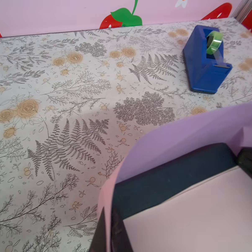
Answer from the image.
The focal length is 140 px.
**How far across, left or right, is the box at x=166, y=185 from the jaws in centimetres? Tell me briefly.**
Close to 4.6 cm to the right.

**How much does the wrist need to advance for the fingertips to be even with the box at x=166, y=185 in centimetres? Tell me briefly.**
About 2.3 cm, forward only.

